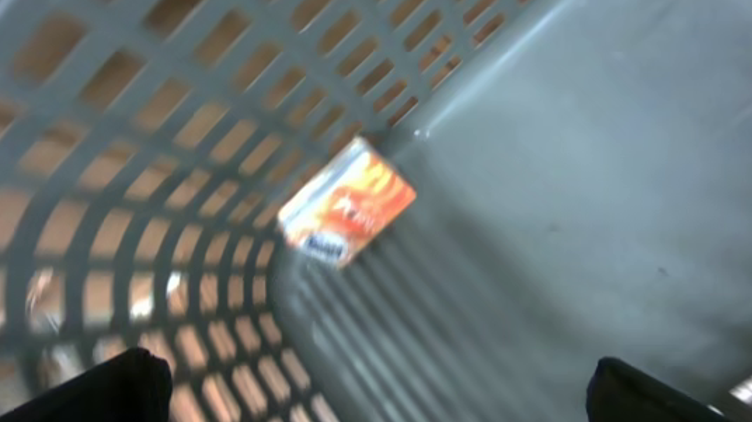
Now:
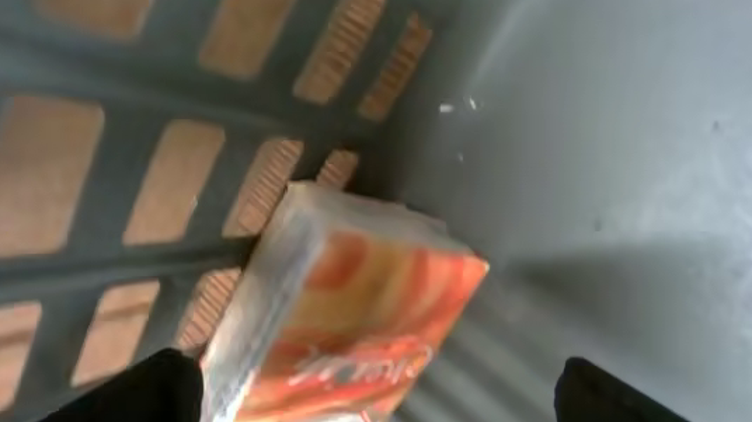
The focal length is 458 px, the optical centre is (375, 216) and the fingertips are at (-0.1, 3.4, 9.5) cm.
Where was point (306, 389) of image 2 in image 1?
[336, 214]
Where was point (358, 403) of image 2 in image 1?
[350, 234]
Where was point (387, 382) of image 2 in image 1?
[364, 229]
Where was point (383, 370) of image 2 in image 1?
[365, 222]
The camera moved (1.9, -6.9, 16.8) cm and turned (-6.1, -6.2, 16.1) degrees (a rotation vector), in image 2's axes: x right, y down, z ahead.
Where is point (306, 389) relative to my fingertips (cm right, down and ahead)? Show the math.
In image 1: (336, 214)
Lens distortion: small
Without the rotation = (336, 214) rotated by (6.1, 6.2, -16.1) degrees = (379, 170)
Parallax in y = 170 - 389 = -219 px
Pixels from centre = 170 - 216 = -46 px
Depth = (focal length × move down - pixels from centre × move ahead) / parallax = (458 × (-6.9) - (-46) × 16.8) / (-219) = (-3160.2 - (-772.8)) / (-219) = -2387.4 / (-219) = 10.9 cm
Right of the camera = (x - centre x) × depth / focal length = (306 - 375) × 10.9 / 458 = -1.6 cm
Down from the camera = (y - centre y) × depth / focal length = (389 - 216) × 10.9 / 458 = 4.1 cm
From the fingertips = (right, down, depth) - fingertips = (-1.6, 4.1, 10.9) - (-0.1, 3.4, 9.5) = (-1.5, 0.7, 1.4) cm
Between the fingers? maybe
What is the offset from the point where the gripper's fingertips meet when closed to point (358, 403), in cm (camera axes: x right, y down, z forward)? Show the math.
In image 1: (350, 234)
Lens distortion: small
Without the rotation = (350, 234) rotated by (6.1, 6.2, -16.1) degrees = (398, 185)
Parallax in y = 185 - 403 = -218 px
Pixels from centre = 185 - 216 = -31 px
Depth = (focal length × move down - pixels from centre × move ahead) / parallax = (458 × (-6.9) - (-31) × 16.8) / (-218) = (-3160.2 - (-520.8)) / (-218) = -2639.4 / (-218) = 12.1 cm
Right of the camera = (x - centre x) × depth / focal length = (358 - 375) × 12.1 / 458 = -0.4 cm
Down from the camera = (y - centre y) × depth / focal length = (403 - 216) × 12.1 / 458 = 4.9 cm
From the fingertips = (right, down, depth) - fingertips = (-0.4, 4.9, 12.1) - (-0.1, 3.4, 9.5) = (-0.3, 1.5, 2.6) cm
Between the fingers? no
